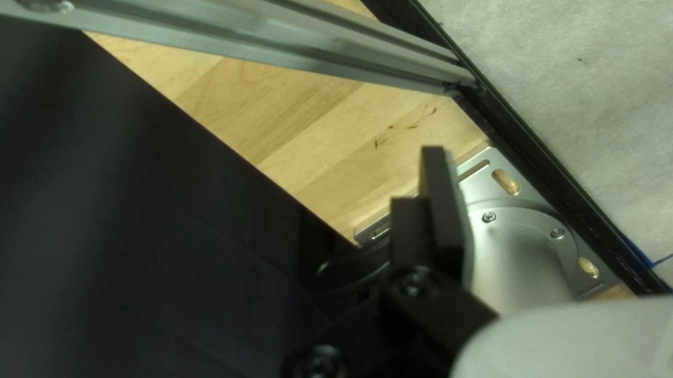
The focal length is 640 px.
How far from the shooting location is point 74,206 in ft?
1.421

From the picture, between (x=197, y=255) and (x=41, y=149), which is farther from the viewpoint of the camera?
(x=197, y=255)

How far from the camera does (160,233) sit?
468 millimetres

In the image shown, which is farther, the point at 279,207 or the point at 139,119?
the point at 279,207

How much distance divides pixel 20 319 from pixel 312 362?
0.352 m

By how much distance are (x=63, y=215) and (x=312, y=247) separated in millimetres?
175

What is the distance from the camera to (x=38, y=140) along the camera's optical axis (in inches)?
16.80

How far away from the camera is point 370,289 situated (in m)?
0.459

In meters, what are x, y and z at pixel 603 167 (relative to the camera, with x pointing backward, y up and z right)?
(-0.443, 0.015, 0.187)

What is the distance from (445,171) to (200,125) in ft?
1.107

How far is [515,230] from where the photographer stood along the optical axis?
0.452 meters

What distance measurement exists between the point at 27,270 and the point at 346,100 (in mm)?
224

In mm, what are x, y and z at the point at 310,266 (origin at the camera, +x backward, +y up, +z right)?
(-494, -59, -19)

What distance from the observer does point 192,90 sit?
1.315ft

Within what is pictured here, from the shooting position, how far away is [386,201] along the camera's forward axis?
464 millimetres

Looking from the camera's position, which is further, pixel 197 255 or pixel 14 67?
pixel 197 255

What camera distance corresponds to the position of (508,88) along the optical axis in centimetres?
40.0

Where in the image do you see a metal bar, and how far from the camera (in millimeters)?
(226, 6), 165 millimeters
